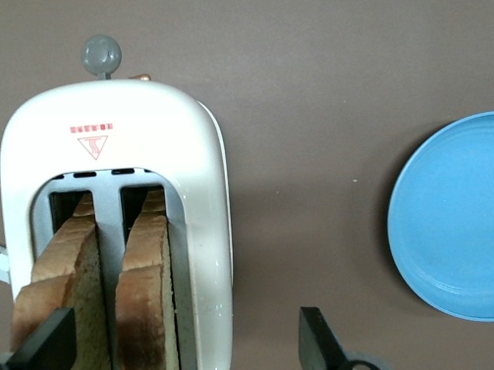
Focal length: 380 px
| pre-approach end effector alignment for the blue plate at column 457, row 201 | Right by 25cm, then up by 2cm |
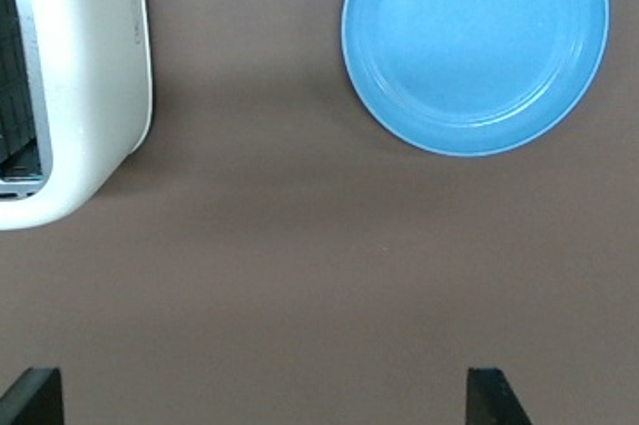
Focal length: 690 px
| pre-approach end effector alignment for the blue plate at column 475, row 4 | Right by 13cm, then up by 12cm |
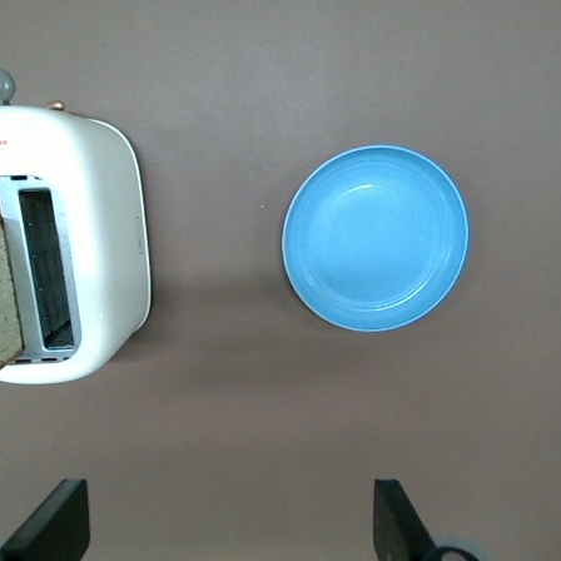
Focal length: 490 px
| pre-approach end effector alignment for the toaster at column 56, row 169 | Left by 14cm, then up by 15cm |
